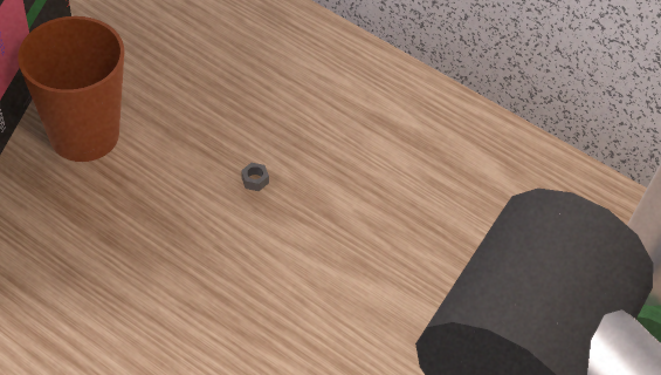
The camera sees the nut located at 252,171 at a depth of 1000 mm.
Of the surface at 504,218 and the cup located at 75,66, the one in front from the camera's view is the surface at 504,218.
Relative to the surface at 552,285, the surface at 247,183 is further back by 437 mm.
